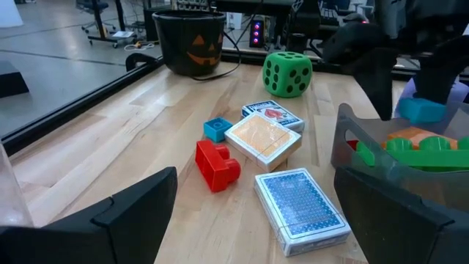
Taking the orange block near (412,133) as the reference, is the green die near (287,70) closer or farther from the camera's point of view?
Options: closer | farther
farther
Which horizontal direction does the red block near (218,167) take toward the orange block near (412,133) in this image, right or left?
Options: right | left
right
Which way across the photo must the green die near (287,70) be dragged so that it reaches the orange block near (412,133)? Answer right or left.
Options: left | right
right
